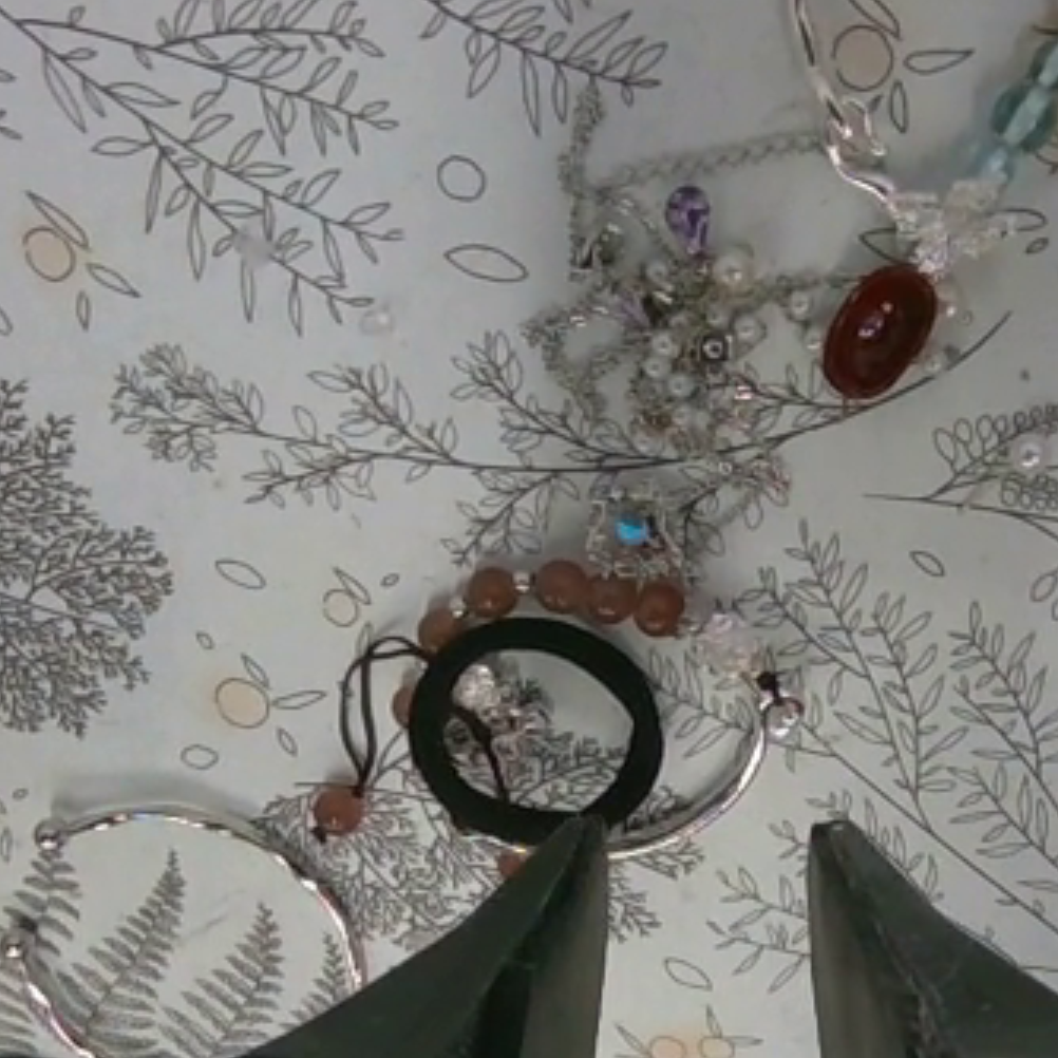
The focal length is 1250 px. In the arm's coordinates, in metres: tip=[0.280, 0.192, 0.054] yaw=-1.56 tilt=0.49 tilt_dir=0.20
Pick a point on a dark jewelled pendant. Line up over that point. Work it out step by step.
Dark jewelled pendant: at (882, 327)
Spot straight below the gripper: (742, 703)
Gap right in the image ~ 0.019 m
Gap up in the image ~ 0.056 m
Image right, in the arm's axes = (cos(yaw), sin(yaw)) = (cos(-1.56), sin(-1.56)) = (0.011, -1.000)
Image up, in the arm's axes = (-sin(yaw), cos(yaw)) = (1.000, 0.011)
Move = gap right * image right + gap up * image up = 0.019 * (0.011, -1.000) + 0.056 * (1.000, 0.011) = (0.056, -0.018) m
New position = tip + move = (0.280, 0.192) + (0.056, -0.018) = (0.336, 0.174) m
Length of the move = sqrt(0.056**2 + (-0.018)**2) = 0.059 m
Already lined up (within 0.02 m)? 0.059 >= 0.02, so no
